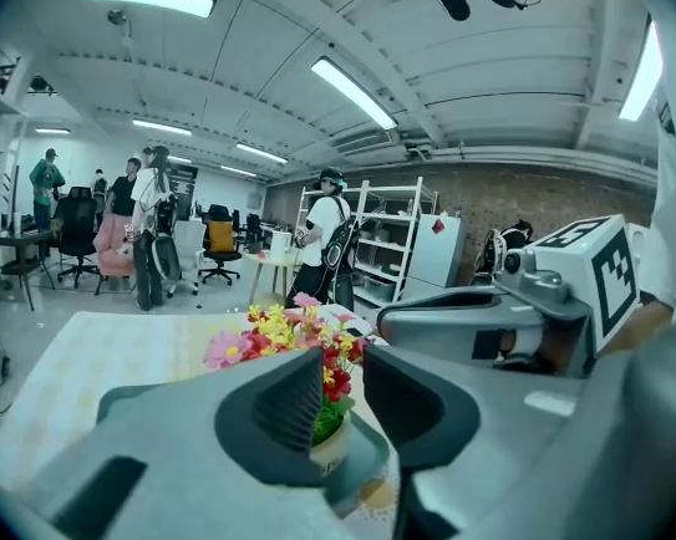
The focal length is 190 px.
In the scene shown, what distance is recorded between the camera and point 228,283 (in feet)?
8.576

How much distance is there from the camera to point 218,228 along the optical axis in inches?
101.74

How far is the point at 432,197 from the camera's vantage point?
8.443ft

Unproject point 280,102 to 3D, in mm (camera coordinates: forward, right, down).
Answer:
(2210, -905, -2591)

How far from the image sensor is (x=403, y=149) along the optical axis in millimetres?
2576

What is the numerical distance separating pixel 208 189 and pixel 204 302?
4597 mm

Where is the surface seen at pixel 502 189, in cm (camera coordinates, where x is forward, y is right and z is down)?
(194.3, 227.1, -106.8)

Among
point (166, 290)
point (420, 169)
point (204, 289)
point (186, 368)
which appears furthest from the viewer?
point (420, 169)

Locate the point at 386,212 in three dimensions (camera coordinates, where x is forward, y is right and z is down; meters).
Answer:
(3.343, 0.913, -1.082)

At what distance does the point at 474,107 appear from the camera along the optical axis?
1.463 m

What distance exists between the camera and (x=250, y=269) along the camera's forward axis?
3.452 m

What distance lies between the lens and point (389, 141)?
7.953 ft

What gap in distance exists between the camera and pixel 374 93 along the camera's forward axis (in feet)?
5.759

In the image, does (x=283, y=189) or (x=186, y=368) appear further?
(x=283, y=189)

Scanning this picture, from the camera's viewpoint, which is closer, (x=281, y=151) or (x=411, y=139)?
(x=411, y=139)

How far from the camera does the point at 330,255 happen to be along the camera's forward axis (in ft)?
4.514

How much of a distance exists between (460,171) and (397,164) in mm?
1131

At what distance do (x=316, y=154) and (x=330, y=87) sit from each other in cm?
227.2

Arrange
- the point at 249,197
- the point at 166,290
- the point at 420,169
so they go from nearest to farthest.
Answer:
the point at 166,290
the point at 420,169
the point at 249,197

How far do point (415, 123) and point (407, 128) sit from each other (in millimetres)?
186

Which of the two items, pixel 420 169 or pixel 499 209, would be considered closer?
pixel 499 209

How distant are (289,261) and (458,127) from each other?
2926 mm

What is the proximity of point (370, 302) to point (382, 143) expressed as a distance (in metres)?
2.514
